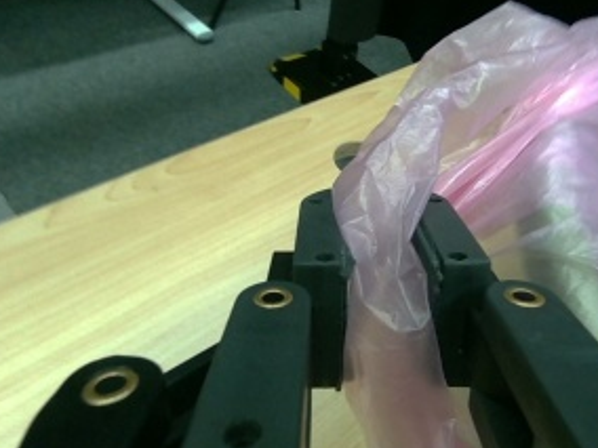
Operator: The point at (133, 106) is how far from the camera?
Robot: About 1.418 m.
Operator: The point at (165, 234) is how far from the camera?
Robot: About 0.315 m.
Operator: The point at (70, 184) is how far from the camera?
Robot: About 1.195 m.
Operator: The point at (274, 74) is how far from the camera?
Robot: About 1.595 m.
Operator: The point at (264, 375) is how far from the camera?
Robot: About 0.060 m.
Operator: The point at (24, 179) is how far from the camera?
Robot: About 1.187 m.
Operator: Between the point at (7, 11) and the point at (24, 179), how far is it?
Robot: About 0.845 m.
Operator: Please verify whether the lens is less than 3 m from the point at (7, 11). Write 1 for yes and 0 for no.
Robot: 1
